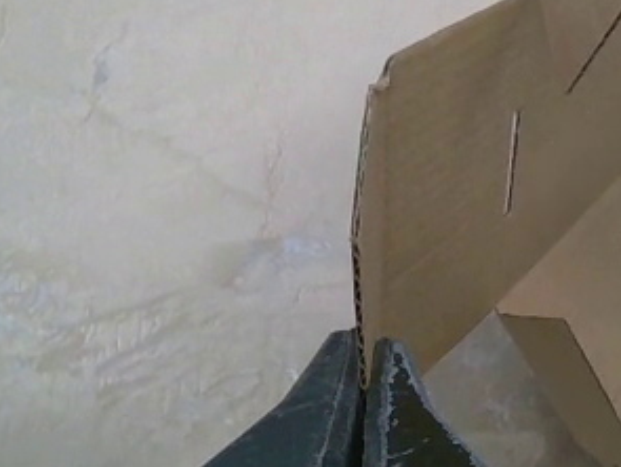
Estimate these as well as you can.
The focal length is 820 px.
how far is it the surface at [302, 255] to the surface at [411, 3]
(in millimetres) Reply in plain English.
Around 165 mm, point to point.

What is the distance between the surface at [544, 125] and the surface at [291, 158], measured point to point? (in millimetres) Reply in plain English.
Roughly 187 mm.

How far away does the surface at [544, 125] sit from the point where this was shot? (in millimetres) Reply in plain English.
Somewhere near 205 mm.

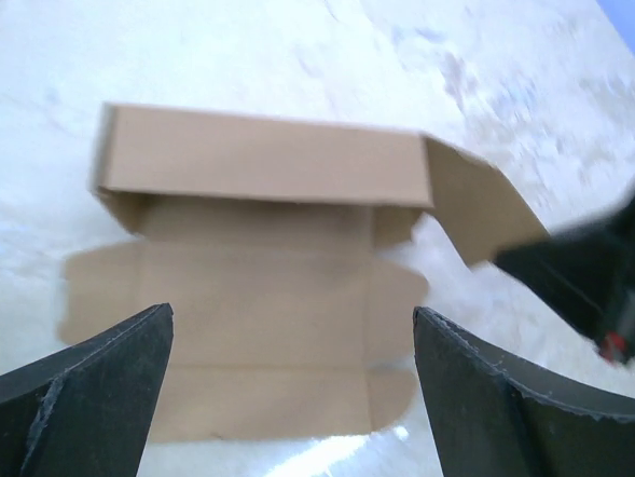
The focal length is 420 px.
how far is it the surface at [190, 111] to the surface at [382, 384]
(in millimetres) Reply in plain English.
Around 244 mm, point to point.

What is the distance between the surface at [590, 311] and the surface at [187, 87], measured point to point? (in millimetres) Reply in plain English.
Roughly 347 mm.

How far away does the surface at [187, 87] sit from the point where this was shot? (in millimetres) Reply in plain English.
Somewhere near 369 mm.

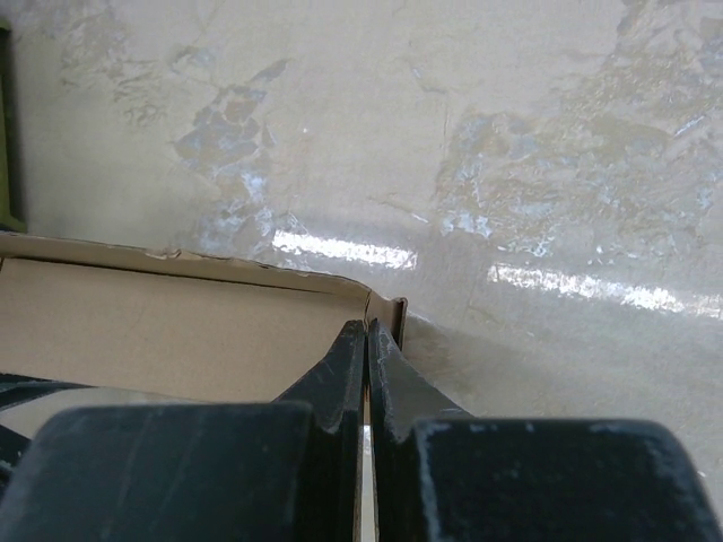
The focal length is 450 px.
how far is it the surface at [324, 244] to the surface at [99, 385]
(in millimetres) Reply in plain English.
Around 158 mm, point to point.

What is the distance between the surface at [343, 250] and the surface at [428, 465], measured point to point? (in millimetres) Reply in plain English.
Roughly 262 mm.

How far away does the surface at [324, 244] sit from the point where this was shot? (in millimetres) Reply in plain English.
Somewhere near 298 mm.

